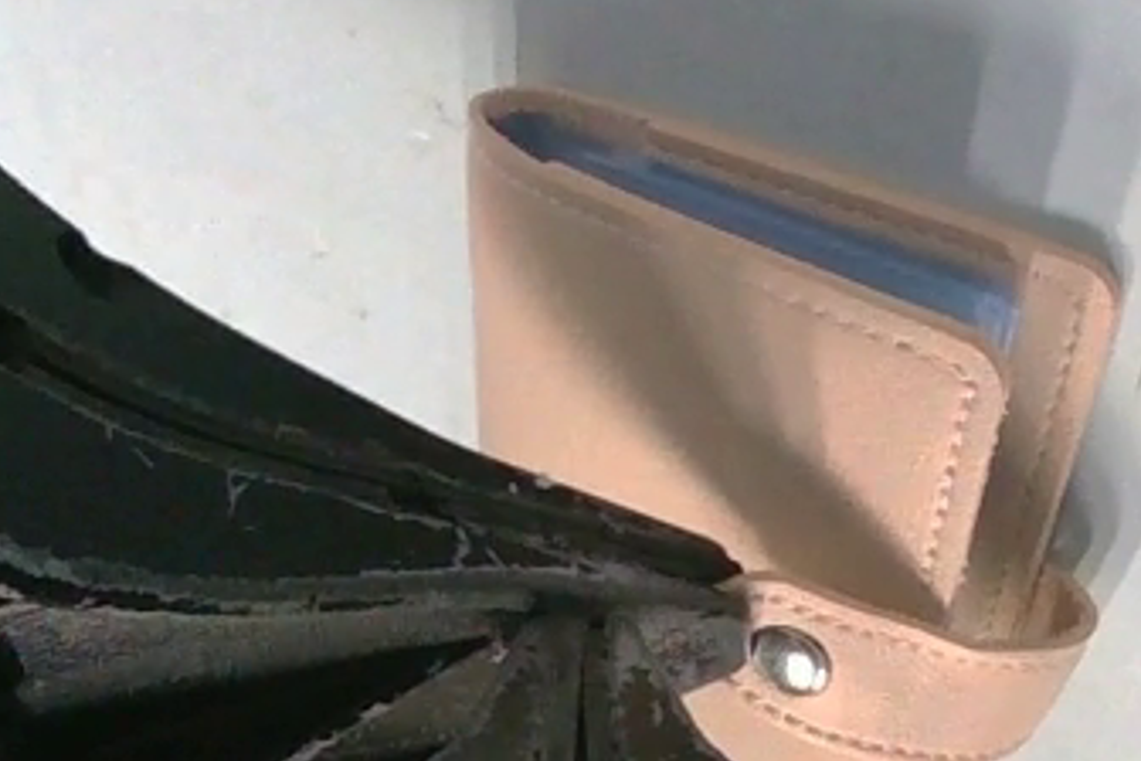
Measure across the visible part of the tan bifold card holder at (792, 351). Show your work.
True span ~ 8.1 cm
Opposite edges: (482, 408), (1086, 593)
Span in the image = sqrt((1086 - 482)**2 + (593 - 408)**2) = 632 px
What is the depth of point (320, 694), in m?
0.143
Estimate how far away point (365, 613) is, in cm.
13.5
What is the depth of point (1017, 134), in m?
0.150
